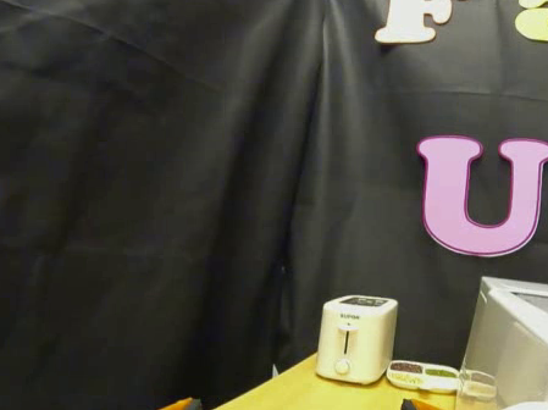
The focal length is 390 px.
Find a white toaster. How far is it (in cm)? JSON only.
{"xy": [359, 316], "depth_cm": 65.4}
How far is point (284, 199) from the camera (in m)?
0.926
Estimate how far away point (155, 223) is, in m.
0.608
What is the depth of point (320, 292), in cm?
94.7
